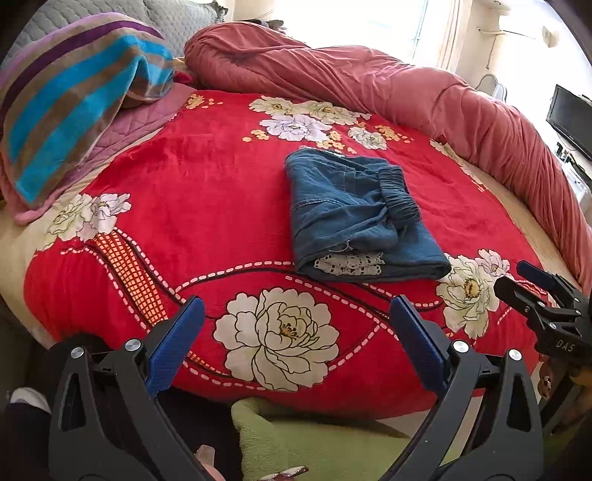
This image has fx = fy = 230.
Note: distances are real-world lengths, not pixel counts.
Going straight from pixel (300,155) to pixel (460,347) covers 27.6 cm.
Going straight from pixel (478,242) to pixel (271,271) covers 34.3 cm.
Going straight from pixel (272,296) to pixel (461,328) covers 21.0 cm.
As for pixel (460,347) and pixel (206,120), the farther away is pixel (206,120).
The camera sees pixel (272,296) at a depth of 18.9 cm.
Compared with pixel (271,271), pixel (478,242) is farther from the lens by 8.9 cm.
